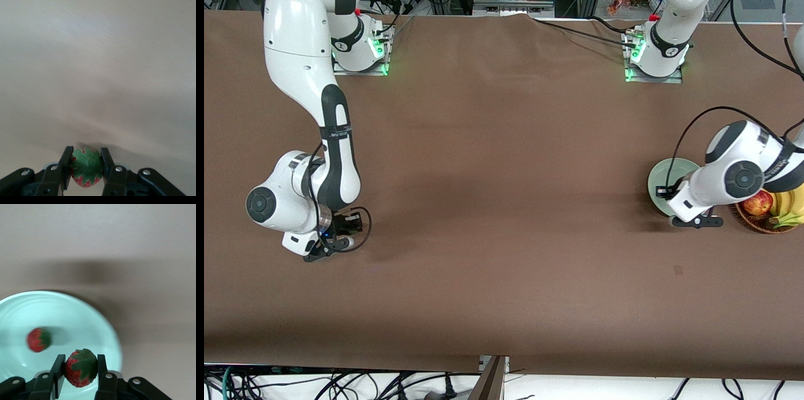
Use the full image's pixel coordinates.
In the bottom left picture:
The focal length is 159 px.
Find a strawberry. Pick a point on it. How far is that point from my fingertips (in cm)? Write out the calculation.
Where the fingertips would meet: at (80, 363), depth ≈ 16.4 cm
Strawberry: at (80, 368), depth ≈ 13.5 cm
Forward = object depth - fingertip depth = 13.5 - 16.4 = -2.9 cm
Right of the fingertips ≈ 0.2 cm
Down from the fingertips ≈ -0.7 cm
Distance = sqrt(forward^2 + right^2 + down^2) = sqrt((-2.9)^2 + 0.2^2 + (-0.7)^2) = 3.0 cm
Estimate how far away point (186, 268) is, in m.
0.190
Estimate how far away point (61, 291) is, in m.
0.207
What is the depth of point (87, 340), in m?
0.226
